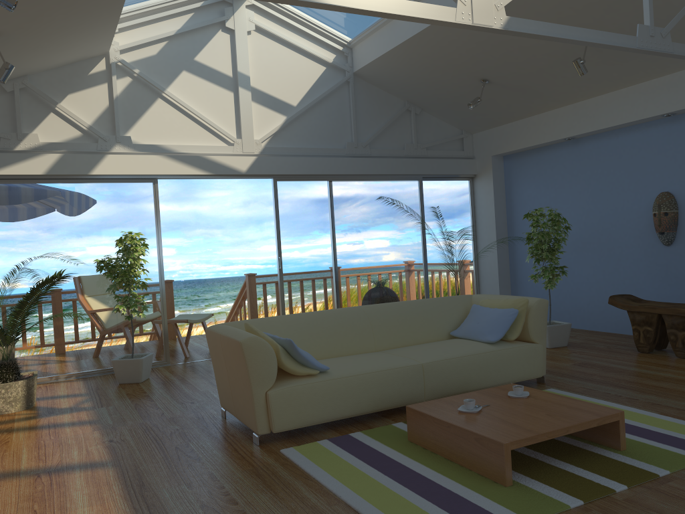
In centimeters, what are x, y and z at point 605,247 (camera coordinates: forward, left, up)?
(655, -290, 10)

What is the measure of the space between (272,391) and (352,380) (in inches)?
20.6

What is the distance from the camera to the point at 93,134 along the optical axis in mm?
5970

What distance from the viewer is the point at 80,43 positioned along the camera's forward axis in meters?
5.41

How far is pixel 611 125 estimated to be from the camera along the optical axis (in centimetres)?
615

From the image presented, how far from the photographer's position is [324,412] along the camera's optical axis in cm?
359

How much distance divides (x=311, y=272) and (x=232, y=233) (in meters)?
6.56

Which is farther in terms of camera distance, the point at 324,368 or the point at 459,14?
the point at 324,368

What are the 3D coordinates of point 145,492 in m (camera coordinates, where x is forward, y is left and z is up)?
(2.88, 0.96, -1.14)

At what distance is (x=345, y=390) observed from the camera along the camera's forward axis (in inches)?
144

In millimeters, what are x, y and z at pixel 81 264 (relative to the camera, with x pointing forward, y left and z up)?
(5924, 2608, -70)

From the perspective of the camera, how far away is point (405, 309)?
15.6ft

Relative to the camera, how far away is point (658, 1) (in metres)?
4.67

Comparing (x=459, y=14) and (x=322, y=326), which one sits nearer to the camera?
(x=459, y=14)

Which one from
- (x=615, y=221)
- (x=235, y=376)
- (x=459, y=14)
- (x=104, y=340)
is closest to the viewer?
(x=459, y=14)

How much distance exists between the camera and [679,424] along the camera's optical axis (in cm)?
335

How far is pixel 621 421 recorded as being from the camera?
9.83ft

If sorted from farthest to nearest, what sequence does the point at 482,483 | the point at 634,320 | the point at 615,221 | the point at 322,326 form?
the point at 615,221 → the point at 634,320 → the point at 322,326 → the point at 482,483

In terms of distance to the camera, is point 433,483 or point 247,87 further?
point 247,87

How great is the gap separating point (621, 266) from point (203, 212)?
9020 millimetres

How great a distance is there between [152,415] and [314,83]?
4385 millimetres

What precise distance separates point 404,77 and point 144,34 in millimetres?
2938

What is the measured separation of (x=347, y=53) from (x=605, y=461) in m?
5.69
